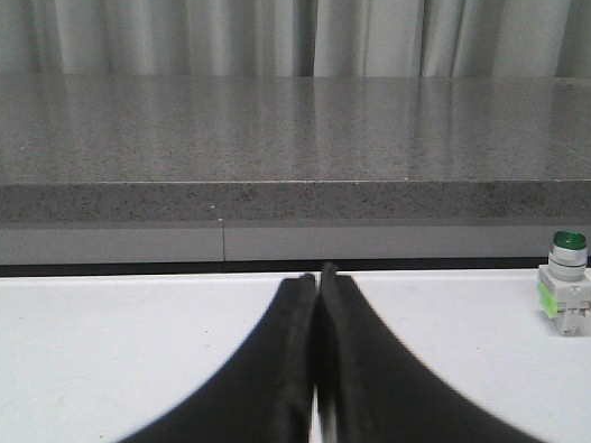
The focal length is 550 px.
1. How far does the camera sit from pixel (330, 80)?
105.9 centimetres or so.
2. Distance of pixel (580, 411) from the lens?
Maybe 37.2 centimetres.
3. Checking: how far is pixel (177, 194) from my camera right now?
Its depth is about 51.4 centimetres.
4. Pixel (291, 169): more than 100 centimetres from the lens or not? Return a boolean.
false
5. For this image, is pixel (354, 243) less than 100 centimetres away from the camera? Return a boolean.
true
